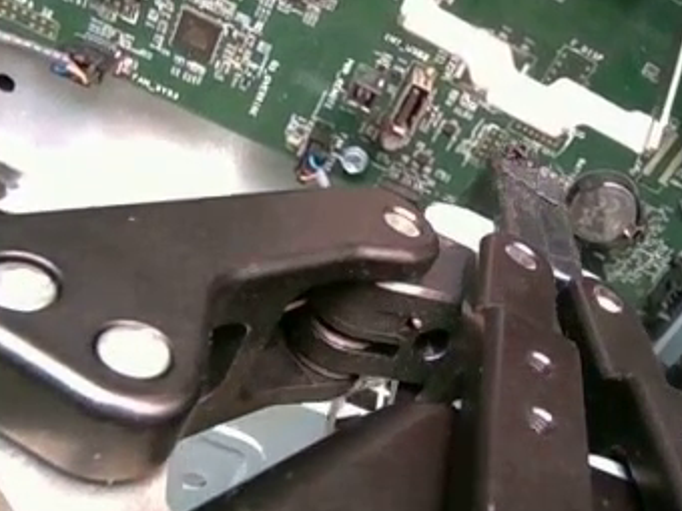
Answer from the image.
depth of the coin battery at (610, 207)	0.22 meters.
the spot at pixel (486, 221) depth from viewpoint	0.15 meters.
the spot at pixel (85, 469) depth (from camera)	0.07 meters.
the spot at pixel (468, 505) depth value	0.07 meters.
depth of the spot at pixel (614, 191)	0.22 meters.
